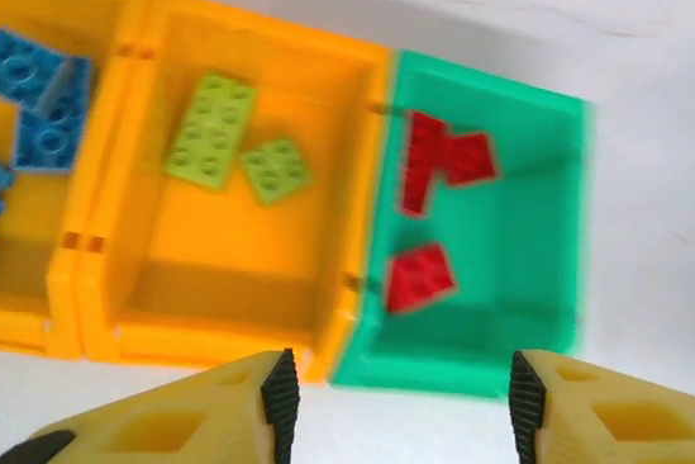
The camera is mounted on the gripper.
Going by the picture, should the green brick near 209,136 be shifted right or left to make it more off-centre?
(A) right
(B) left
B

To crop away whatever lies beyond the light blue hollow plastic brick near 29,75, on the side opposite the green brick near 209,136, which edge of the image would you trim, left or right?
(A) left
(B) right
A

